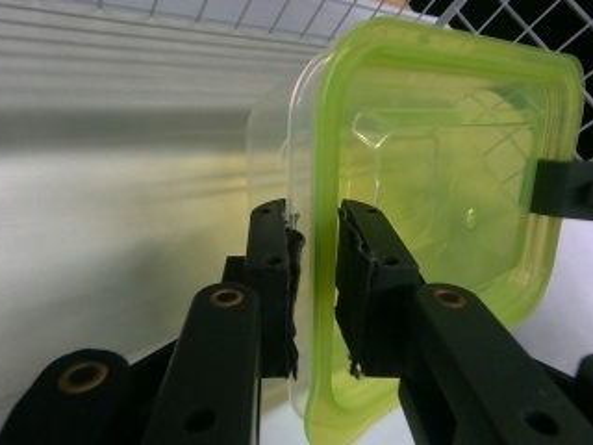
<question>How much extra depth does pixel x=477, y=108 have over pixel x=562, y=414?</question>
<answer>12.4 cm</answer>
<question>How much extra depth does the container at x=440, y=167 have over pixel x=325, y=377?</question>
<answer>7.0 cm</answer>
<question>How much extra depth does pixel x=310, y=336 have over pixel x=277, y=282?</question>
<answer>2.2 cm</answer>
